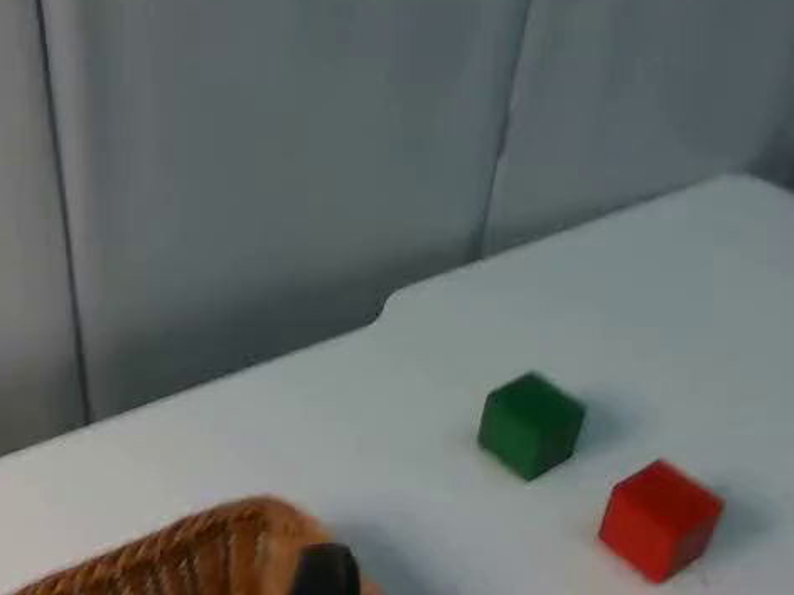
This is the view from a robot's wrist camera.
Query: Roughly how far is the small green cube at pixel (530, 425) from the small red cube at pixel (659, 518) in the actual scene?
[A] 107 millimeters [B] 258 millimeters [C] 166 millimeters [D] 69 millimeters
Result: [A] 107 millimeters
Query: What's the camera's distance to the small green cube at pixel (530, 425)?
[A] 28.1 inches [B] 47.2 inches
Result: [A] 28.1 inches
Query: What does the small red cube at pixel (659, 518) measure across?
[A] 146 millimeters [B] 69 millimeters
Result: [B] 69 millimeters
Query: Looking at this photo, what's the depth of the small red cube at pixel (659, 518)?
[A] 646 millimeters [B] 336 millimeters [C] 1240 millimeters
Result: [A] 646 millimeters
